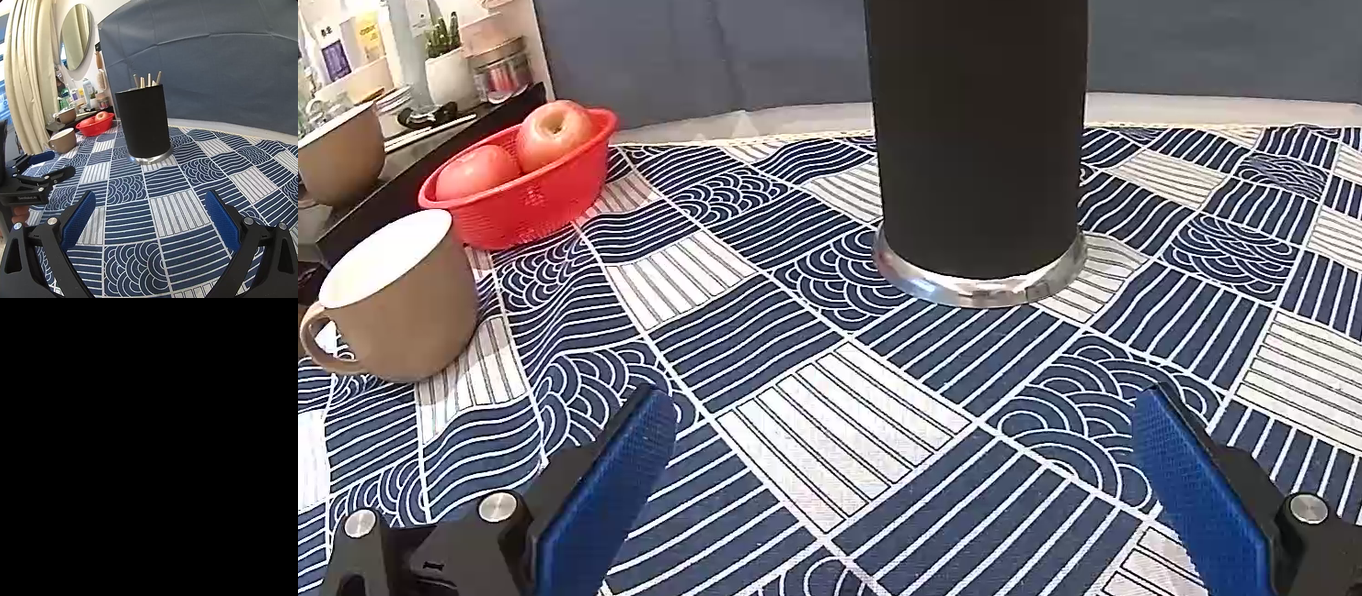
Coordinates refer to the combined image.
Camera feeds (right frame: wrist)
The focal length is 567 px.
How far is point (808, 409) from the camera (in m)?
0.218
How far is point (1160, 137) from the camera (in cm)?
43.3
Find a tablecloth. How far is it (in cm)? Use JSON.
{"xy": [811, 432], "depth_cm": 20.7}
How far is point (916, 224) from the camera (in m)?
0.271
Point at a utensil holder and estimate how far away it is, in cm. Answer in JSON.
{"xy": [977, 111], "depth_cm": 22.9}
